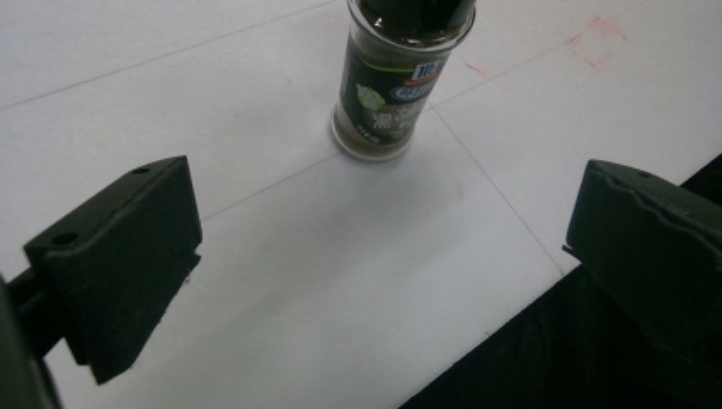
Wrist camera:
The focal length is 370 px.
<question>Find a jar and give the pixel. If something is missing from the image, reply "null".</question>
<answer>(395, 80)</answer>
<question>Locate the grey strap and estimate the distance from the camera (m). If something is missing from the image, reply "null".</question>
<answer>null</answer>
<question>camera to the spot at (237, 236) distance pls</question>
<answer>Around 0.159 m.</answer>
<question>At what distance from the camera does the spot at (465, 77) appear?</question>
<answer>Around 0.213 m.</answer>
